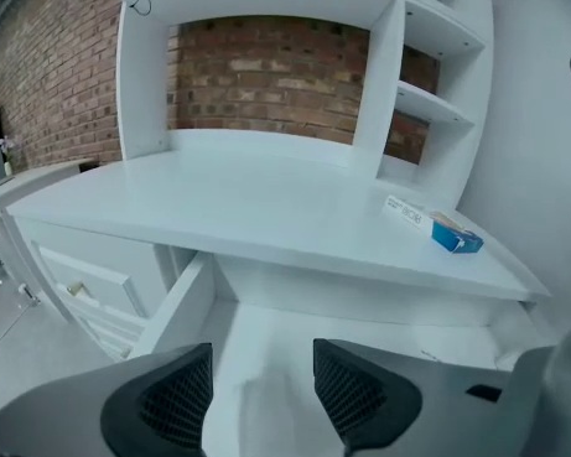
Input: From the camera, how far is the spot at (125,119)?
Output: 388 mm
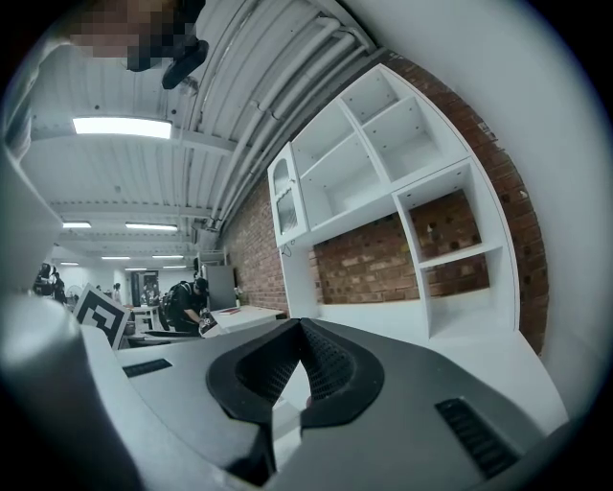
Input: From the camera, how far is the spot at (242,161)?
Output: 1713 mm
